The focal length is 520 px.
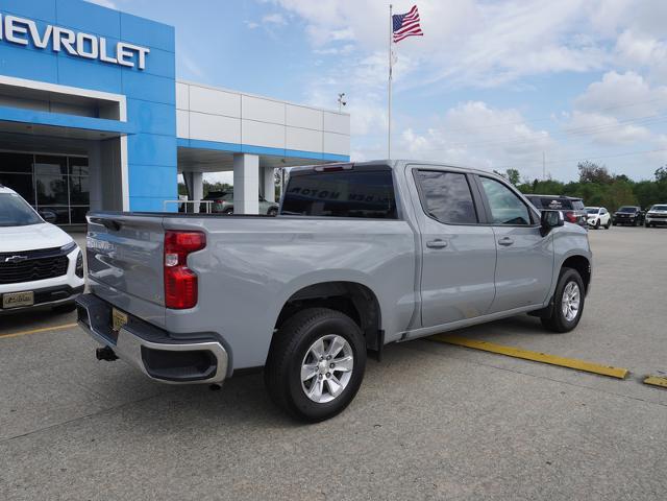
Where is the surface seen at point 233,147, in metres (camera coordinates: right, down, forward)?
(-4.87, -5.02, 25.59)

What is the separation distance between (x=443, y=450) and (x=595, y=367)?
2363 mm

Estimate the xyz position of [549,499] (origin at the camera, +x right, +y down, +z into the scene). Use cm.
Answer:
(113, 130, 274)

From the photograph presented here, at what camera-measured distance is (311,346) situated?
3494mm

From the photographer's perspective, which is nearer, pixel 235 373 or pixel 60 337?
pixel 235 373

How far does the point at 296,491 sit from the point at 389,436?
852mm

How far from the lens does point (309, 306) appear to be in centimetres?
404

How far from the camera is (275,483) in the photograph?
113 inches

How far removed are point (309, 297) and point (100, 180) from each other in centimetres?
2007

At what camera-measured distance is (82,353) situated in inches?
203

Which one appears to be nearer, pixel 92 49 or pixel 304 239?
pixel 304 239

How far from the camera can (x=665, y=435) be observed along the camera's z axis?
11.4 ft

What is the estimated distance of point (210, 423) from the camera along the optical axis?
3.65 m

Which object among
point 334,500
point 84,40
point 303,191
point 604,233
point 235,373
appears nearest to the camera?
point 334,500

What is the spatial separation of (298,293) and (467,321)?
6.51ft

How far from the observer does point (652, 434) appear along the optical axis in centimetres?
348

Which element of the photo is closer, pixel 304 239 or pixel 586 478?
pixel 586 478

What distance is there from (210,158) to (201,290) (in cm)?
2757

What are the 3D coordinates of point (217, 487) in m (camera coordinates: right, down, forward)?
(-0.62, 1.27, 2.81)

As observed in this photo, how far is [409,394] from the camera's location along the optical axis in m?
4.19

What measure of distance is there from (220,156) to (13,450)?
2614 centimetres

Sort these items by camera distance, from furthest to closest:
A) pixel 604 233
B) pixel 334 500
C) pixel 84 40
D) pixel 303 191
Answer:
pixel 604 233, pixel 84 40, pixel 303 191, pixel 334 500

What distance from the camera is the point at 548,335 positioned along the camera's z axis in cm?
609
